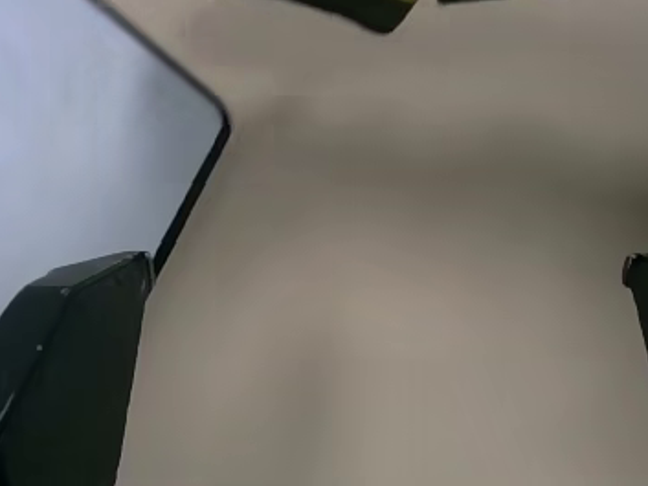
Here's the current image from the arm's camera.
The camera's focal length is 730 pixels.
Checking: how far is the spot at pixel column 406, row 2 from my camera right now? 0.244 m
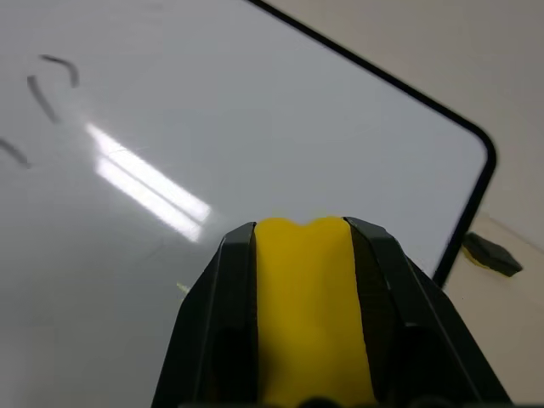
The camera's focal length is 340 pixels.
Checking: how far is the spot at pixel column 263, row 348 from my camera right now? 0.077 m
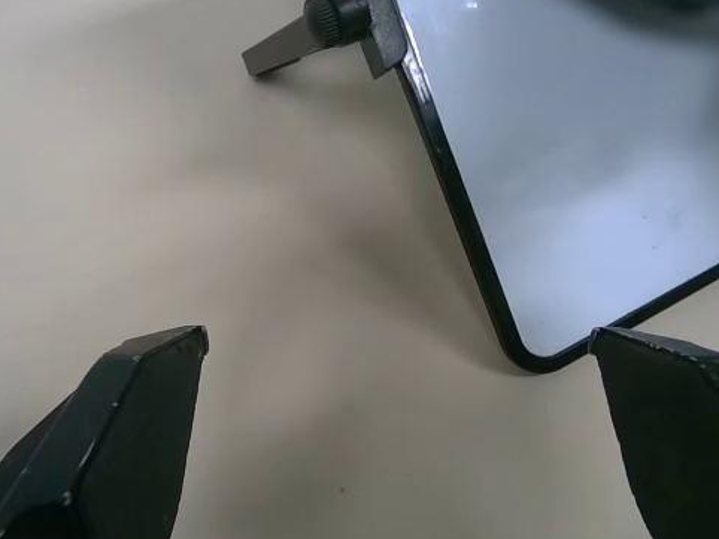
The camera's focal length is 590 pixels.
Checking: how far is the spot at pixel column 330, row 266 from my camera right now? 0.157 m
